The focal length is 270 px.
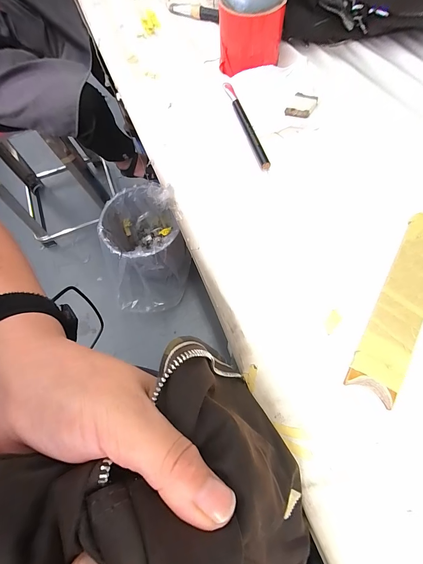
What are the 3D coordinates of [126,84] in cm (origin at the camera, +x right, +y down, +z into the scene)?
(-12.1, -28.0, 38.1)

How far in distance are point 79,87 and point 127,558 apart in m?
0.81

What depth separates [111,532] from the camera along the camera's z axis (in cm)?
9.7

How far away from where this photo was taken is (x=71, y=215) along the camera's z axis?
4.714ft

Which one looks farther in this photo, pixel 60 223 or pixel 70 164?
pixel 60 223

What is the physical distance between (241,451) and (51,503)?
0.256 feet

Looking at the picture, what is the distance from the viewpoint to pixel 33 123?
2.131 ft

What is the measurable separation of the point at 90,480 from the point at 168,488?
30 mm

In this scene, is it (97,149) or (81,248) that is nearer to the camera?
(97,149)

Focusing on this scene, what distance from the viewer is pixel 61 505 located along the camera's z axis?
10.0cm

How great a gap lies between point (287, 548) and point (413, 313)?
191mm

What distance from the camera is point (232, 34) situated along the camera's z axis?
1.085ft

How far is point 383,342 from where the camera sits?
21.0 centimetres

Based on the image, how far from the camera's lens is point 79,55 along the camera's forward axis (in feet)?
2.37

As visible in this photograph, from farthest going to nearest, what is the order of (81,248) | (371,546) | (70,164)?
1. (81,248)
2. (70,164)
3. (371,546)

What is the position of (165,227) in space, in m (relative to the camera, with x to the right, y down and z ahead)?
(-0.183, -0.215, 1.060)

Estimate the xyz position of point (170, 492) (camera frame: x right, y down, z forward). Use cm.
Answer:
(-1.6, 8.3, 10.5)

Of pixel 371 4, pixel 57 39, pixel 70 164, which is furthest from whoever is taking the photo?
pixel 70 164

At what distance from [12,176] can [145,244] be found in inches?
27.74

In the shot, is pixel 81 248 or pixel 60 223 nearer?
pixel 81 248

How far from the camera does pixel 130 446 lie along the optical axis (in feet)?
0.35

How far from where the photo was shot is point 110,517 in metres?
0.10

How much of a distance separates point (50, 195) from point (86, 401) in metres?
1.54
